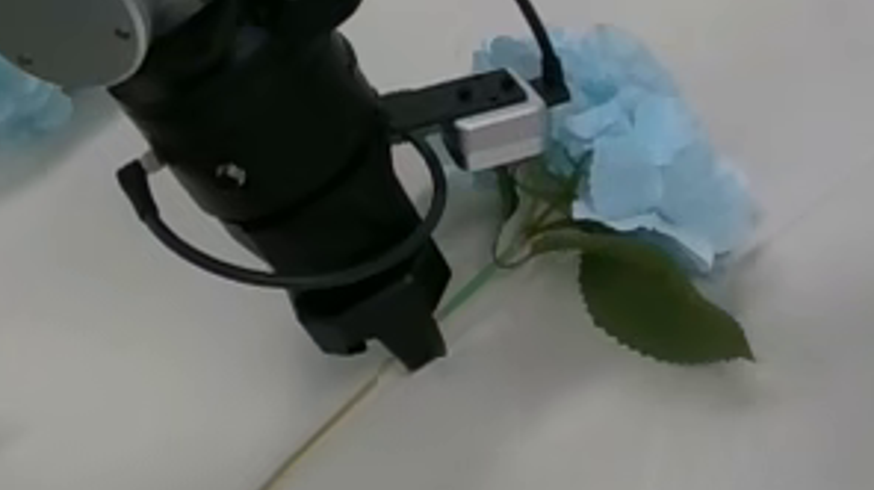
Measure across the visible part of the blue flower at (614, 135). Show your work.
Physical size: about 12.3 cm
Edges: (555, 49), (709, 270)
Size in pixels = sqrt((709 - 555)^2 + (270 - 49)^2) = 269 px
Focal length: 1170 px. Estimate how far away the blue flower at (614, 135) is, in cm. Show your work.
Depth = focal length * physical size / size in pixels = 1170 * 12.3 / 269 = 53.5 cm
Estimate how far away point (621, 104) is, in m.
0.52
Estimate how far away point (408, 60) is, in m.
0.69
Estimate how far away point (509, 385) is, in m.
0.53
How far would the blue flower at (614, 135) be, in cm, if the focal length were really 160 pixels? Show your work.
Depth = focal length * physical size / size in pixels = 160 * 12.3 / 269 = 7.3 cm
